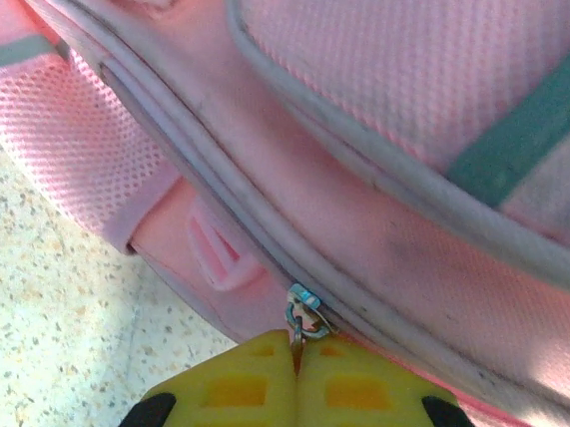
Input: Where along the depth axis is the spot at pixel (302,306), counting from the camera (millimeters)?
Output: It's 89 mm away.
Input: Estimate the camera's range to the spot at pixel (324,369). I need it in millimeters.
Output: It's about 71 mm away.
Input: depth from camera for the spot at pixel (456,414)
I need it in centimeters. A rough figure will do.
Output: The depth is 6 cm.
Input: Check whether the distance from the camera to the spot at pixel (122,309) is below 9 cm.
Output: no
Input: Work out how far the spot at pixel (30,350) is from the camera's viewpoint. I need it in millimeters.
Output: That's 194 mm.
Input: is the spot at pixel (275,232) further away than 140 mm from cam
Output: no
